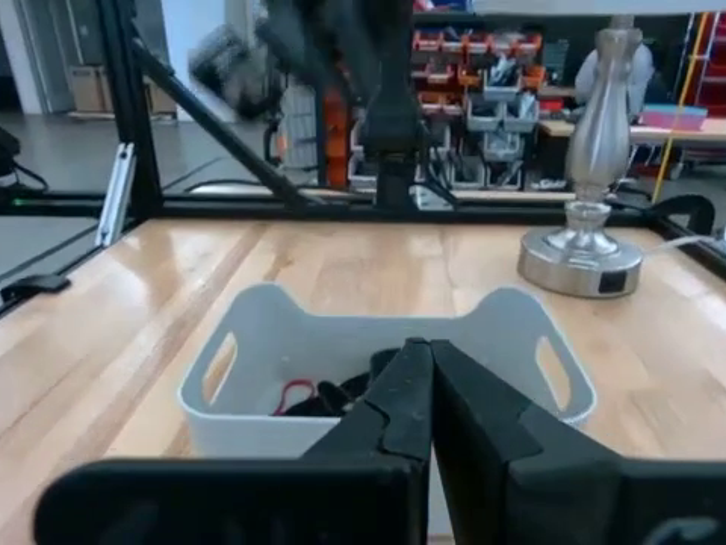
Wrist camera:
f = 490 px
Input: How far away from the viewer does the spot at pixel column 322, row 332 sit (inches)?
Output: 12.8 in
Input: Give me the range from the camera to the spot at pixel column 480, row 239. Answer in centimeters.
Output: 59.0 cm
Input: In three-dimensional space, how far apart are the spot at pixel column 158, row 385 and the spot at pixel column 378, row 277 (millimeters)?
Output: 233 mm
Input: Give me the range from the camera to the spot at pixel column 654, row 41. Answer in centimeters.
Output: 297.1 cm
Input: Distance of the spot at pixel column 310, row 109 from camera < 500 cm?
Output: yes
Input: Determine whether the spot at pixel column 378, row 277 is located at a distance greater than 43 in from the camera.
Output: no
